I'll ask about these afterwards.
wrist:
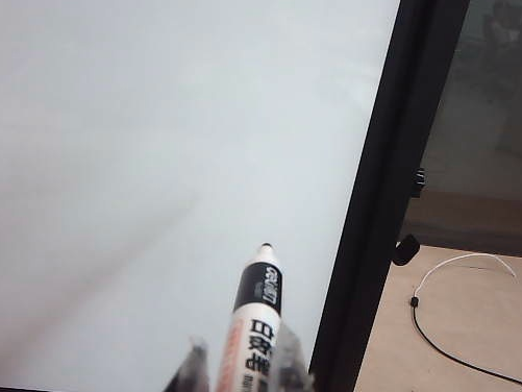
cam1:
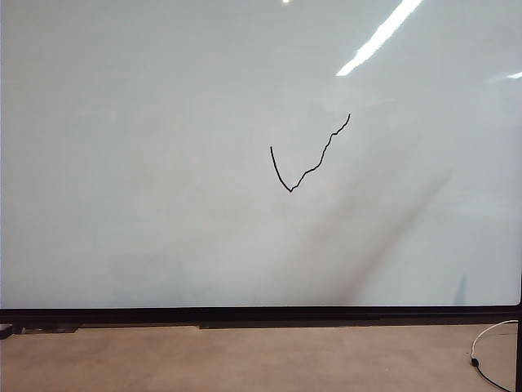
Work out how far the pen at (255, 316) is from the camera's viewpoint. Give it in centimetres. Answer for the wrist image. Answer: Around 12.5 cm.
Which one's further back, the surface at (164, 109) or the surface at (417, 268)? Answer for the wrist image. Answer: The surface at (417, 268).
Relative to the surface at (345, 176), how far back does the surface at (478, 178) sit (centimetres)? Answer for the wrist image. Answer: Around 179.4 cm.
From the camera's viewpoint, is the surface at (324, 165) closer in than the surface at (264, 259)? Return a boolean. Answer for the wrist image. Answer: False
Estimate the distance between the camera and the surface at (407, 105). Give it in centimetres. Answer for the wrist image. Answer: Around 28.5 cm.
